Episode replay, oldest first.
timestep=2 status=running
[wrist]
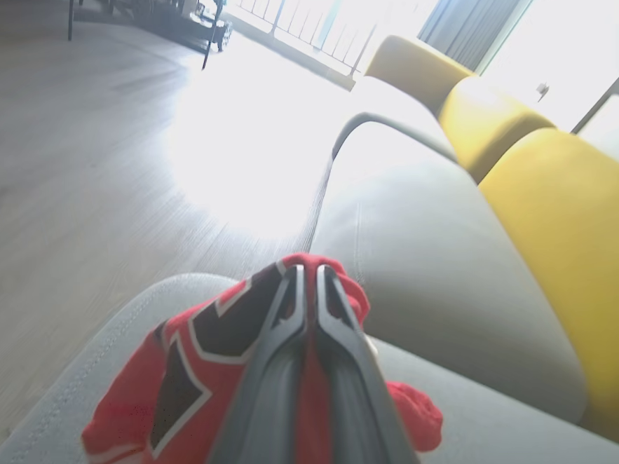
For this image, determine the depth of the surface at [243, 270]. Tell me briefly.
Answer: The surface at [243, 270] is at a depth of 0.95 m.
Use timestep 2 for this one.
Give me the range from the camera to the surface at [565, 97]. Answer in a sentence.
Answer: Along the camera's viewing axis, the surface at [565, 97] is 1.63 m out.
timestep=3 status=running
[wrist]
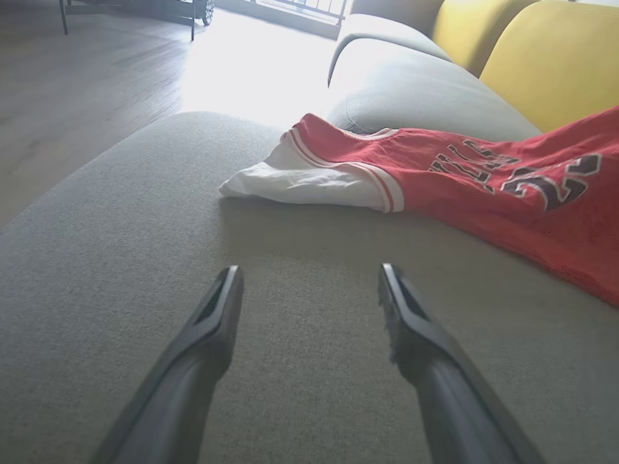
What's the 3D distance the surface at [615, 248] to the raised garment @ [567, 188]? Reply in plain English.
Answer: Straight-line distance, the surface at [615, 248] to the raised garment @ [567, 188]: 0.08 m.
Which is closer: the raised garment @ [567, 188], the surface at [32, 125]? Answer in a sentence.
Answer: In the depth comparison of the raised garment @ [567, 188] and the surface at [32, 125], the closer one is the raised garment @ [567, 188].
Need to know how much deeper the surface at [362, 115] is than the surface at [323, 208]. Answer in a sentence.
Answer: The range offset of the surface at [362, 115] beyond the surface at [323, 208] is 0.35 m.
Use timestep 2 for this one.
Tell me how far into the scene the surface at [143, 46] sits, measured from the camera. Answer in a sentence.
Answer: From the lens, the surface at [143, 46] is about 1.79 m away.
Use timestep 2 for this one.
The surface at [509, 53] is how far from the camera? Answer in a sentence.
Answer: Seen from the camera, the surface at [509, 53] lies at a depth of 2.36 m.
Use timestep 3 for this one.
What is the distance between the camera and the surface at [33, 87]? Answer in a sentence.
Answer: Relative to the camera, the surface at [33, 87] sits at a depth of 1.14 m.
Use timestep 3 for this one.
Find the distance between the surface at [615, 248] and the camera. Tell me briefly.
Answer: The surface at [615, 248] sits 0.32 m from the camera.
